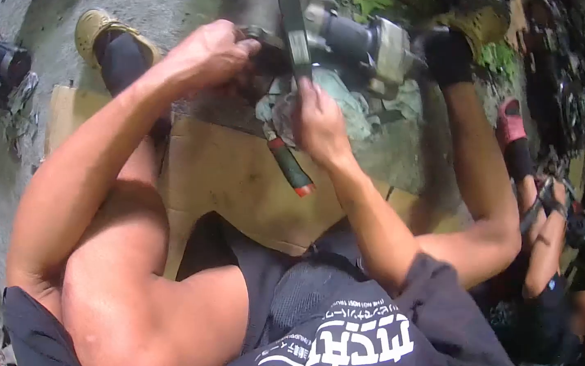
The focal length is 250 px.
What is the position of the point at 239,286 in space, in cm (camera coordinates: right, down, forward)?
(-6.8, 13.5, 30.6)

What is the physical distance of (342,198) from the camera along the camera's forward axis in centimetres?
32.9

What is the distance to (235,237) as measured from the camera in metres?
0.46

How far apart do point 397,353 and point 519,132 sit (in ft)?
2.29

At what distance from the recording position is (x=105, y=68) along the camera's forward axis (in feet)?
1.09

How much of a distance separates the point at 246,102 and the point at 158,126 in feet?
0.60

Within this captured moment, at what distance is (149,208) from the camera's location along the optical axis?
243mm

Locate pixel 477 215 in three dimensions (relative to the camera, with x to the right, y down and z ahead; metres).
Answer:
(0.366, 0.060, 0.396)

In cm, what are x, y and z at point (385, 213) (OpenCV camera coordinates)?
(12.2, 3.9, 31.2)

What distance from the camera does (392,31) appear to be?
0.35 meters

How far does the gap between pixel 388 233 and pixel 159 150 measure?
0.44 metres

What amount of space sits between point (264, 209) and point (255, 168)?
3.30 inches

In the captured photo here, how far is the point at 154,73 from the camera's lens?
7.09 inches

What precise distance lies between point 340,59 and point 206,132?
0.978ft

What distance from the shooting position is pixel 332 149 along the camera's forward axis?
31.2 centimetres

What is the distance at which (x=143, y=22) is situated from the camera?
39.6 cm

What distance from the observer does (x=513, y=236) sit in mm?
344

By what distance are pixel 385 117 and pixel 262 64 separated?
0.930ft
